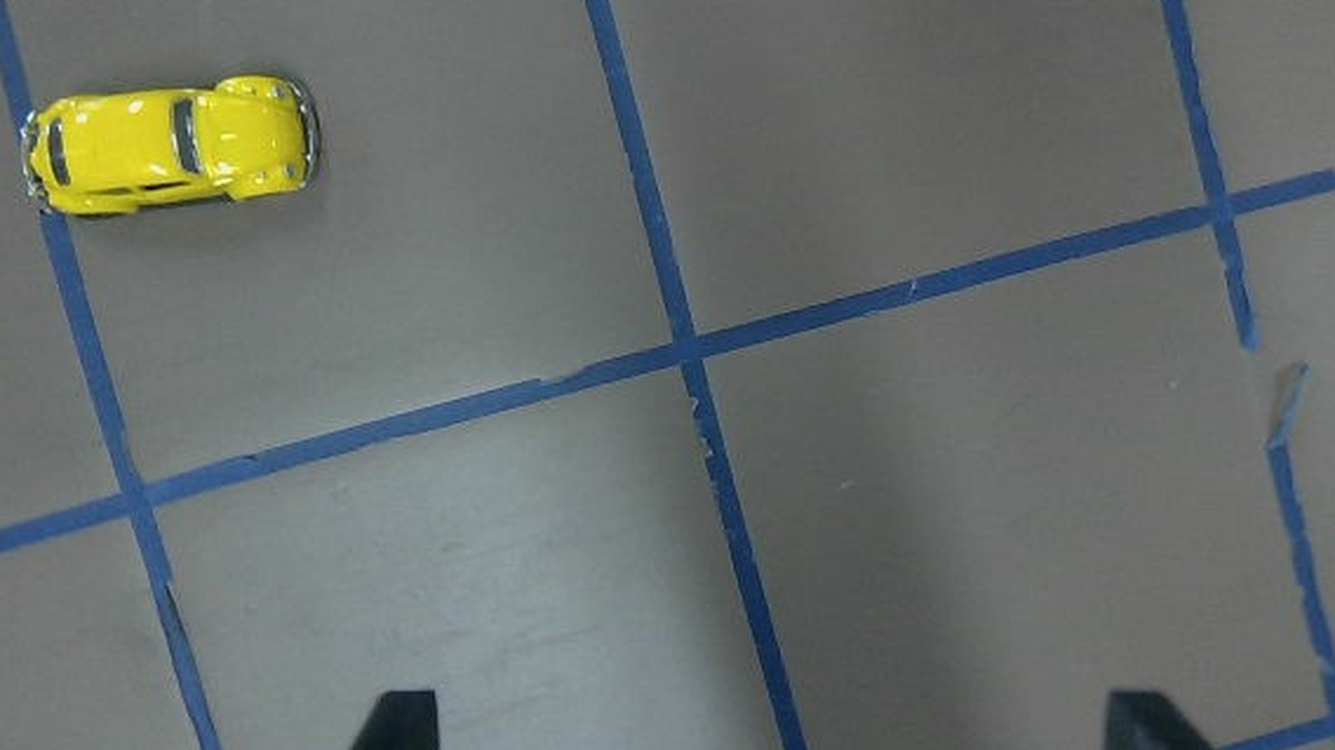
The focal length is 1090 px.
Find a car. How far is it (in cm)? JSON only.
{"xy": [99, 156], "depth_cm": 42.5}
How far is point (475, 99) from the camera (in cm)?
45.6
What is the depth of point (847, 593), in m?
0.470
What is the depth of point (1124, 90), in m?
0.468
